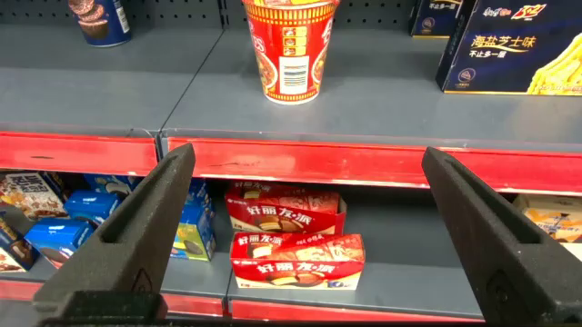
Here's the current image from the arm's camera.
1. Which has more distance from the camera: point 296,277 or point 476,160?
Point 296,277 is deeper.
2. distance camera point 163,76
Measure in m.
It's roughly 0.396 meters from the lens.
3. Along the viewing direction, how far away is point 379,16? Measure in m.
Looks like 0.513 meters.
